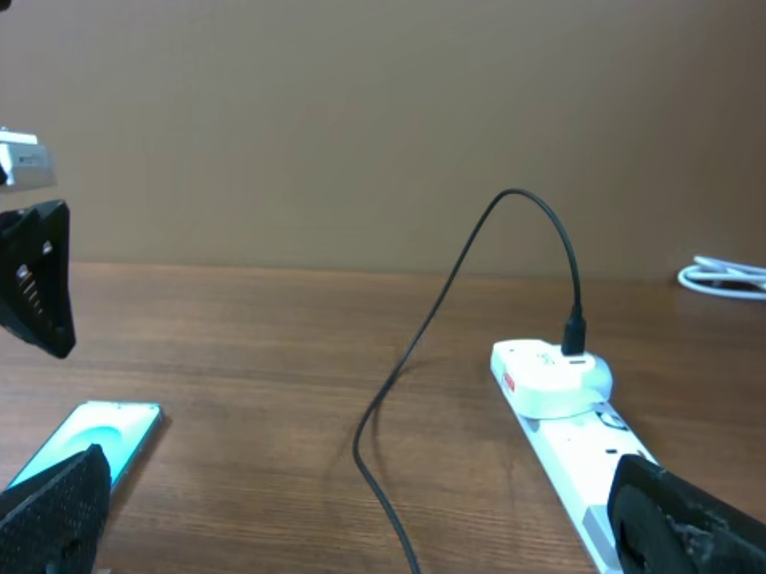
Which side of the fingers is the phone near (x=117, y=425) on, and how far over? Reply in plain English.
Lining my fingers up with the phone near (x=117, y=425) takes a sideways move of 176 mm to the left.
How far in the gripper's pointing direction does the phone near (x=117, y=425) lie beyond the fingertips? Reply in plain English.
Moving straight along its axis, the tool tip reaches the level of the phone near (x=117, y=425) after 225 mm.
